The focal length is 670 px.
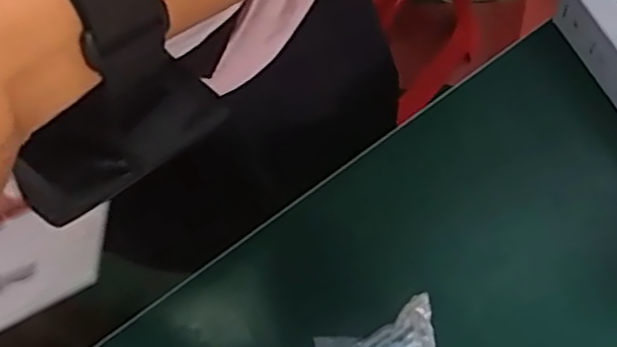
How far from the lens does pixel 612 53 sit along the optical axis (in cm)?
45.0

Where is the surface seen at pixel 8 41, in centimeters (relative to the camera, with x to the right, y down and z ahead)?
(-7.2, -3.4, 18.5)

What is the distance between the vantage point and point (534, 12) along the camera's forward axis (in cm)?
123.8

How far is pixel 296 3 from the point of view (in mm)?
429

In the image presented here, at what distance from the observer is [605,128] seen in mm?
509

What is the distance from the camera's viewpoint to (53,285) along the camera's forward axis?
31.0 centimetres

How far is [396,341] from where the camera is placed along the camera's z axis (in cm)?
43.0

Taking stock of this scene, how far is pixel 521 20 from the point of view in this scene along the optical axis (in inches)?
50.12

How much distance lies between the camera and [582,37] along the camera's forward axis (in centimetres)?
49.0

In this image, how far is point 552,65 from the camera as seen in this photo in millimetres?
534
